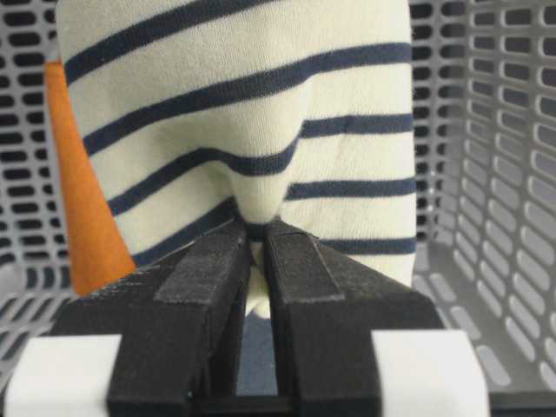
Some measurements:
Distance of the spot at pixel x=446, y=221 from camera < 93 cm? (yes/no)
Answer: yes
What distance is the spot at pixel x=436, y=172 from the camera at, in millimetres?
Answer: 418 mm, roughly.
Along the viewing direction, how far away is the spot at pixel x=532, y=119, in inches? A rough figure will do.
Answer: 12 in, roughly.
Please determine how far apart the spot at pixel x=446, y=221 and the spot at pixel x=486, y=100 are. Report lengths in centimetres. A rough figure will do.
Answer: Estimated: 11 cm.
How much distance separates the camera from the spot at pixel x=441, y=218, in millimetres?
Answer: Roughly 433 mm.
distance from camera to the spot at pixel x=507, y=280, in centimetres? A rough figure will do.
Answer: The spot at pixel x=507, y=280 sits about 34 cm away.
